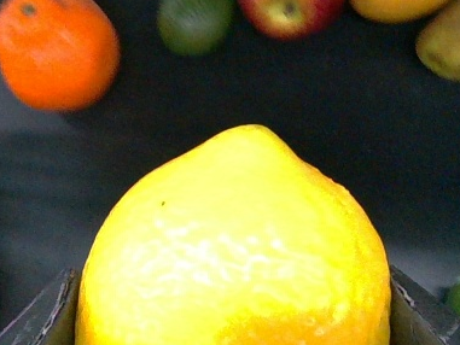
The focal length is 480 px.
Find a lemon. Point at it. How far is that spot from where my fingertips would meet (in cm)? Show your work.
Where the fingertips would meet: at (223, 285), depth ≈ 10.0 cm
Lemon: at (228, 305), depth ≈ 7.8 cm
Forward = object depth - fingertip depth = 7.8 - 10.0 = -2.2 cm
Right of the fingertips ≈ -0.1 cm
Down from the fingertips ≈ -0.2 cm
Straight-line distance = √(forward² + right² + down²) = √((-2.2)² + (-0.1)² + (-0.2)²) = 2.2 cm
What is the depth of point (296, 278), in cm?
7.9
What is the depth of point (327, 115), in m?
0.354
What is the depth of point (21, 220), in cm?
36.9
